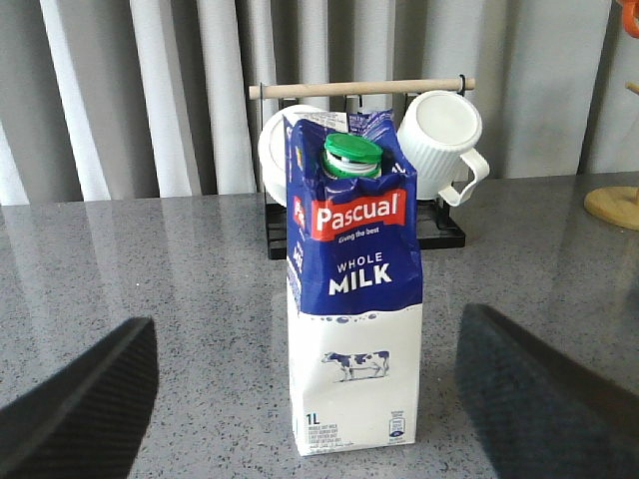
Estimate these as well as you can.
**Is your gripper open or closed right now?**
Your gripper is open, with its two fingers spread apart.

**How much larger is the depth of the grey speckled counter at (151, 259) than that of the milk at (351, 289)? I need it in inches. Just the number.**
11.4

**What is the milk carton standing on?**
The milk carton is standing on a grey speckled counter.

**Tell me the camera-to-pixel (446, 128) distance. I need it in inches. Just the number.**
19.0

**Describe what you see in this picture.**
A blue and white Pascual whole milk carton with a green cap stands on a grey speckled counter, with white mugs on a black and wooden rack behind it, pale curtains in the background and blurry dark gripper fingers at both sides.

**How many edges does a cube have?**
A cube has twelve edges.

